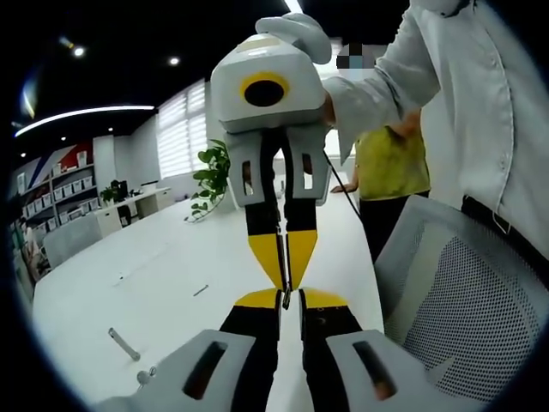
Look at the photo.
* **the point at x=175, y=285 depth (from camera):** 307 mm
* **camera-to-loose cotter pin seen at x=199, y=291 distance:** 294 mm
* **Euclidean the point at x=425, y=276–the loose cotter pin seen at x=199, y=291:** 388 mm
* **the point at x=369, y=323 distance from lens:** 195 mm
